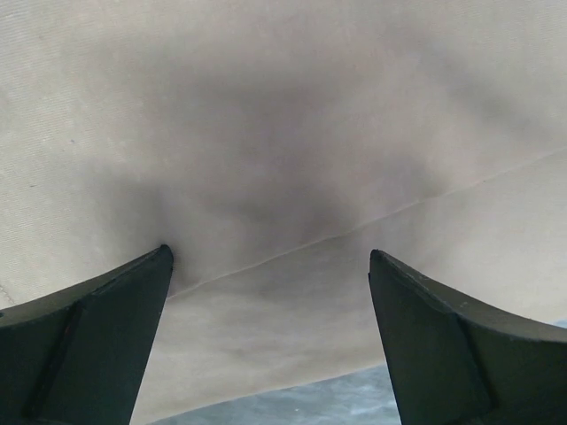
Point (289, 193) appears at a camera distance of 146 millimetres.
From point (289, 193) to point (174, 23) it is 74 millimetres.
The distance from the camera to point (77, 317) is 83 millimetres.
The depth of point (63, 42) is 111 millimetres.
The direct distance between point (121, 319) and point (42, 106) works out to 79 millimetres.
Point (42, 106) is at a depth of 119 millimetres.
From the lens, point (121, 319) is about 105 millimetres away.
